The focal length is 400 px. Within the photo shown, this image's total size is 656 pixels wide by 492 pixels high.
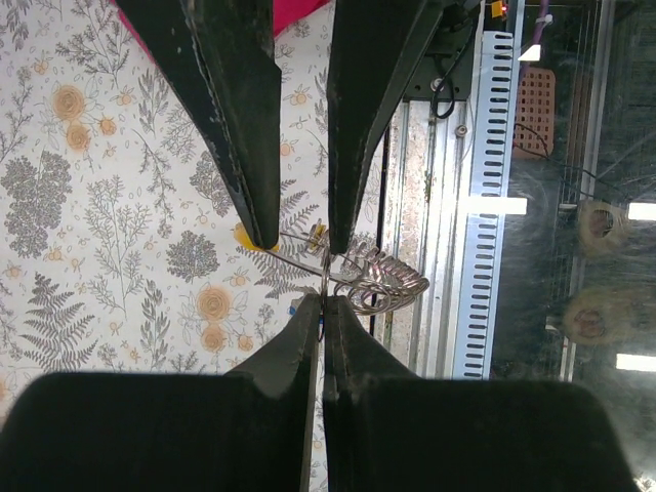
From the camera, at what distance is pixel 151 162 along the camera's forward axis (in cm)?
45.4

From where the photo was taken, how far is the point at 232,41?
8.5 cm

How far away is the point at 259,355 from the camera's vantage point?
0.286 ft

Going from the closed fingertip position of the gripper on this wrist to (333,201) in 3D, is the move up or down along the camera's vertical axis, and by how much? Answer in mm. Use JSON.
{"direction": "up", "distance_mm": 31}

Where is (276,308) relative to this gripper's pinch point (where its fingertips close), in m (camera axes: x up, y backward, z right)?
(-0.046, -0.304, -0.058)

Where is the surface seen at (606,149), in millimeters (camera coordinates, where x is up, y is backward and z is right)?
(108, -415, 291)

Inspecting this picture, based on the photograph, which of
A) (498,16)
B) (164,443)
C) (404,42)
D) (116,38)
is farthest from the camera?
(116,38)

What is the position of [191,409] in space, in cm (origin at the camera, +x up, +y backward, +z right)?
(-1.3, -3.1, -1.1)

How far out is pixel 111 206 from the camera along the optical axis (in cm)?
46.2

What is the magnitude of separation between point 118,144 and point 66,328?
231mm

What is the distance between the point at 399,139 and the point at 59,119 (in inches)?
15.48

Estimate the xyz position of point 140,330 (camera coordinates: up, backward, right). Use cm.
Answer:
(-9.4, -46.9, -22.4)

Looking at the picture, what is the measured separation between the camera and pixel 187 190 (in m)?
0.453

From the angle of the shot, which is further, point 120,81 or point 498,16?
point 120,81

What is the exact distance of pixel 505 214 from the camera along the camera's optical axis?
427mm

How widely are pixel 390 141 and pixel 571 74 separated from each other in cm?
20.1

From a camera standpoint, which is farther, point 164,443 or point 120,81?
point 120,81

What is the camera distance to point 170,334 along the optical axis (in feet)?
1.528

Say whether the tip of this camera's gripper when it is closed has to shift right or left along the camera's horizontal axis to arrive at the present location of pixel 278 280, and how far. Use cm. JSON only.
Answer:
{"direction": "left", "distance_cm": 5.5}

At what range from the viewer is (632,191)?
0.415 metres

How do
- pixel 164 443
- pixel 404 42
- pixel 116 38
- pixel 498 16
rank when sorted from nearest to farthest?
1. pixel 164 443
2. pixel 404 42
3. pixel 498 16
4. pixel 116 38

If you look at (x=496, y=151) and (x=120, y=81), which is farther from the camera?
(x=120, y=81)

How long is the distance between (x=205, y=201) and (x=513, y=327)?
37.0cm

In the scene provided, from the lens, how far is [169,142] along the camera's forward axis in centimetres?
45.1

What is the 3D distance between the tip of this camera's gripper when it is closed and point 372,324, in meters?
0.311

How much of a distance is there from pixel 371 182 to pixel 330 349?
0.361 meters

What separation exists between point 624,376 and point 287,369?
49.2 centimetres
